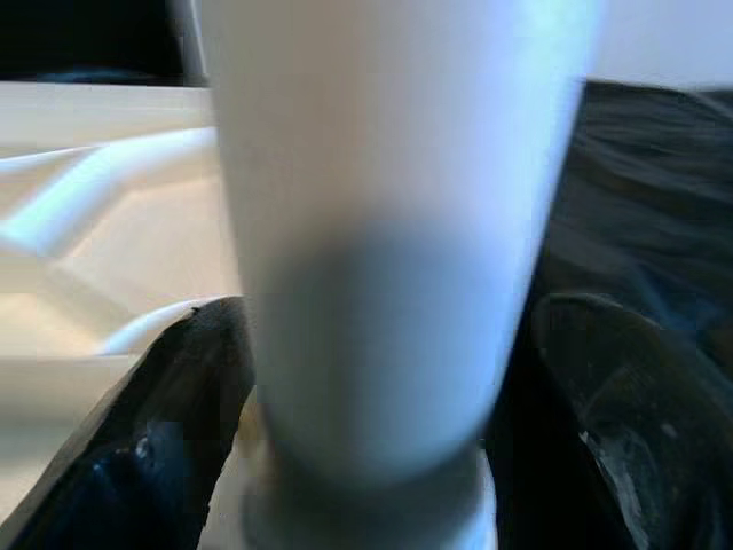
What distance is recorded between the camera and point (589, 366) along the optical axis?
61 mm

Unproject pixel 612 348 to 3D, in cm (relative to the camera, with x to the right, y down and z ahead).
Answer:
(3.3, 1.1, 6.2)

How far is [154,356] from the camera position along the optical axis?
6.8cm

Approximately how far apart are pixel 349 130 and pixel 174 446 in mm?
47

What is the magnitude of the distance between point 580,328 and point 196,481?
59 mm

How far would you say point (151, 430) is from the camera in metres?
0.059

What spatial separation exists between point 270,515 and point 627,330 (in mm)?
60

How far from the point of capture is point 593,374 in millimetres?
60

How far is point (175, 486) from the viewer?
0.207 feet

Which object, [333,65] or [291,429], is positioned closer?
[333,65]

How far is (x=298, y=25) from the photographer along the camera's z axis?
45 millimetres

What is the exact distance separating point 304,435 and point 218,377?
0.015 m

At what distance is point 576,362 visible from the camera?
6.1 centimetres

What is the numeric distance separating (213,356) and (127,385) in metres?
0.012

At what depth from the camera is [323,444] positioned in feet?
0.205

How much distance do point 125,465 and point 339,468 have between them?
0.027 m

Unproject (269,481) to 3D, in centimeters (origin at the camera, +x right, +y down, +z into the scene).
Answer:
(-1.5, 3.3, 7.2)

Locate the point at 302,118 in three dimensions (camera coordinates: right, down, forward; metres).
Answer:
(-0.007, -0.016, 0.049)

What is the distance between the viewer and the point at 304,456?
6.6cm
